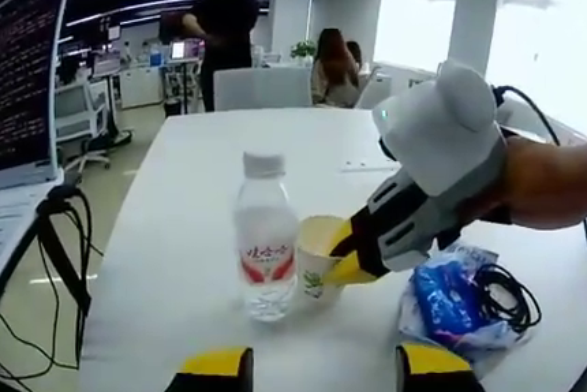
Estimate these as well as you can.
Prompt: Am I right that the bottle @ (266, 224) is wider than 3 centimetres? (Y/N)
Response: Y.

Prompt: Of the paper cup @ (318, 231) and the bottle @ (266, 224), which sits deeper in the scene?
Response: paper cup

